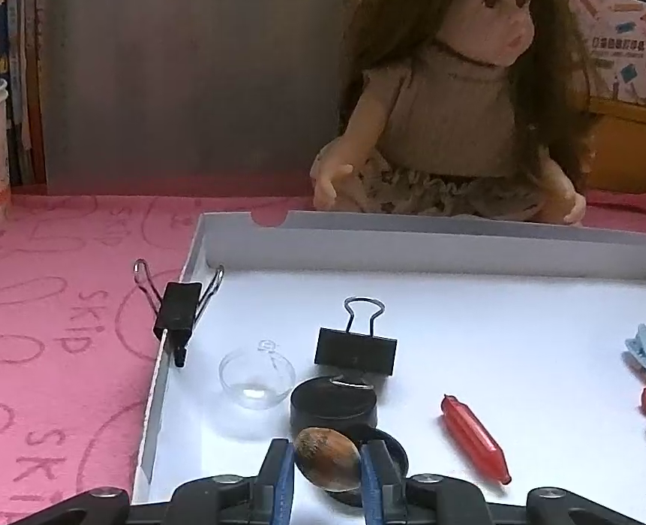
What's the camera's distance to the black binder clip at (357, 348)? Answer in a sentence. The black binder clip at (357, 348) has a depth from the camera of 9.1 inches.
From this vantage point, how far off is the brown nut at (329, 456)? Answer in a sentence. The brown nut at (329, 456) has a depth from the camera of 5.8 inches.
Can you tell how far the red crayon at (474, 437) is from the camera? Answer in a sentence. The red crayon at (474, 437) has a depth from the camera of 8.1 inches.
Give an estimate of the distance between the black round lid at (335, 402) and the brown nut at (329, 456). Answer in a sentence. As the crow flies, the black round lid at (335, 402) to the brown nut at (329, 456) is 2.4 inches.
Could you figure out which of the white tray at (430, 244) and the black round lid at (335, 402) is farther away? Answer in a sentence. Looking at the white tray at (430, 244) and the black round lid at (335, 402), the one further back is the white tray.
